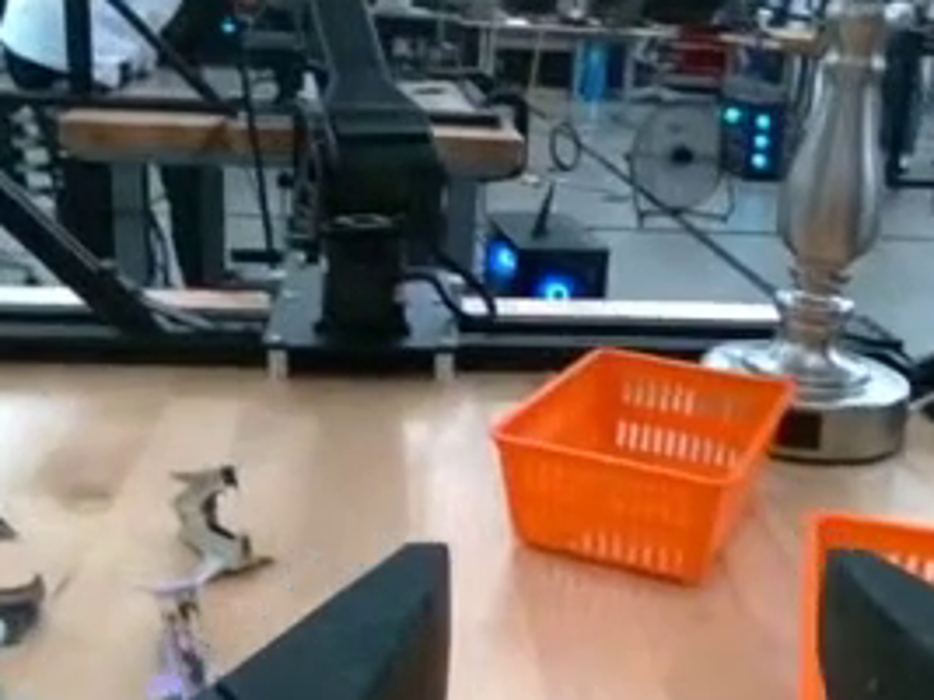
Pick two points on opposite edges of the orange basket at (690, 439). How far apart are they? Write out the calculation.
Actual size ≈ 12.0 cm
Opposite edges: (499, 427), (751, 486)
Size in the image = sqrt((751 - 499)^2 + (486 - 427)^2) = 259 px
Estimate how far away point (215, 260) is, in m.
2.277
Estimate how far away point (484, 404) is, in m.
0.707
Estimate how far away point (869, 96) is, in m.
0.624
